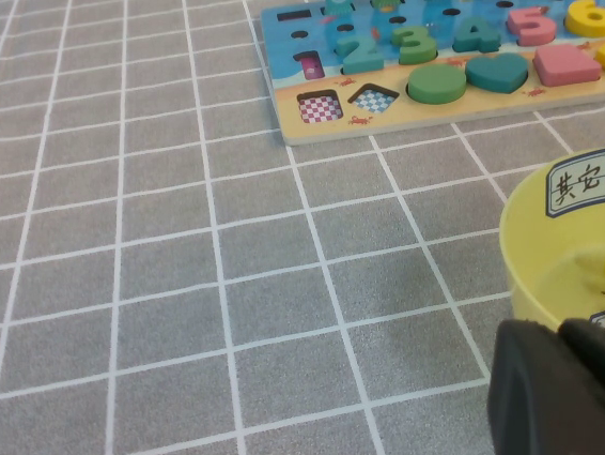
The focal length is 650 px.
<question>How far away does the spot at (134, 57) sit from the point where this was shot? I need it in mm. Number only.</question>
<answer>534</answer>
<question>How far away does the spot at (205, 206) sit from the point where this was shot? I need it in mm. Number only.</question>
<answer>375</answer>
<question>How far away does the spot at (443, 81) sit from the point where this was shot? I need it in mm. Number only.</question>
<answer>430</answer>
<question>How far away does the spot at (231, 297) sit from the point where this was shot? I need it in mm. Number only.</question>
<answer>317</answer>
<question>How far away does the spot at (479, 184) sit from the point where this was shot? I need it in mm. Number only.</question>
<answer>365</answer>
